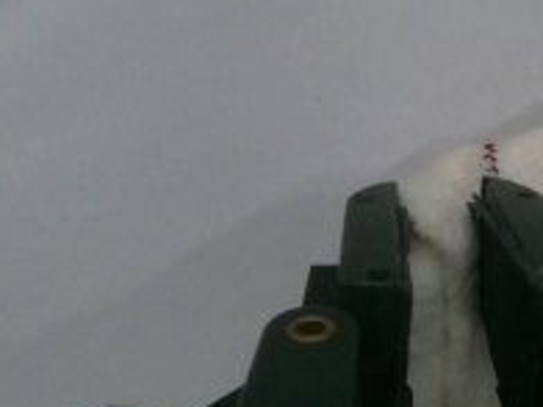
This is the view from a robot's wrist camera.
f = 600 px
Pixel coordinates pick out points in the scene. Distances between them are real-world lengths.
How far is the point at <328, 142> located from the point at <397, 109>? 0.7 in.
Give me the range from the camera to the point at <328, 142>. 4.9 in.
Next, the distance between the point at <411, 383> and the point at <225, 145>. 2.5 in.
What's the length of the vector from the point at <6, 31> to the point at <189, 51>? 1.5 in.
